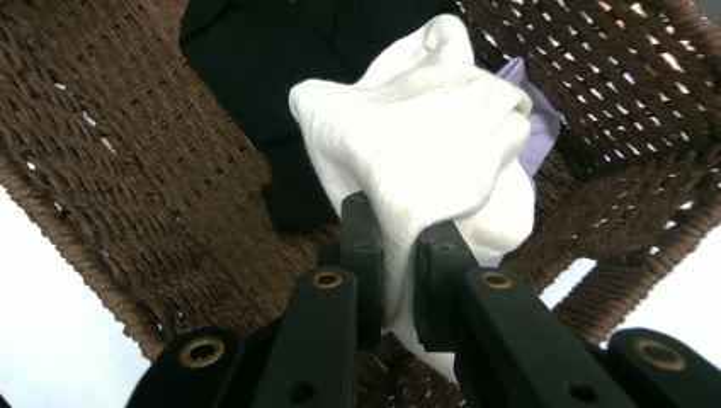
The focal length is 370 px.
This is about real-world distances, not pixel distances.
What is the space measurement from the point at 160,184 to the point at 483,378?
0.848 ft

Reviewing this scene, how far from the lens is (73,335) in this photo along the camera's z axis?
263 millimetres

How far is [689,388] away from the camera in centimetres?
5.0

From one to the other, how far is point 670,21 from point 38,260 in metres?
0.405

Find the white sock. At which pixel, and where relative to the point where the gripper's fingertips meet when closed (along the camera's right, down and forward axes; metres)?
(425,135), offset (0.011, -0.027, -0.003)

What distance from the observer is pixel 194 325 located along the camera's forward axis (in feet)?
0.581

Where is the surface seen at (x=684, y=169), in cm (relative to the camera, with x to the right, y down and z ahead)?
(16.6, -1.8, 18.8)

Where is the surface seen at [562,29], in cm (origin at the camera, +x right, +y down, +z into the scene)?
(11.4, -9.8, 20.7)

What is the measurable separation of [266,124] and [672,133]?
0.241 m

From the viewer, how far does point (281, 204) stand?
242 millimetres

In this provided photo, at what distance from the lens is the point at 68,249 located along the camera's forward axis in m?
0.143

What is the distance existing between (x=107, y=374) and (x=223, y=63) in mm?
237

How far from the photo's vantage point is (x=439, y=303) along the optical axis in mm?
80

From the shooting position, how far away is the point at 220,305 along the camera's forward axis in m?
0.220

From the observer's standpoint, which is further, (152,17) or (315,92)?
(152,17)

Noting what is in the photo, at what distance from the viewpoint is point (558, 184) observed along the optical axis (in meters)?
0.265

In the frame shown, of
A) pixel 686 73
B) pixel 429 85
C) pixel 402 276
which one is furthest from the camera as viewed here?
pixel 686 73

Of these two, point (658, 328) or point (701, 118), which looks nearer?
point (701, 118)

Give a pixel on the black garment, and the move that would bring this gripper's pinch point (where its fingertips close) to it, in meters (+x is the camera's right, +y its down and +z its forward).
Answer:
(281,68), offset (-0.063, -0.099, 0.141)
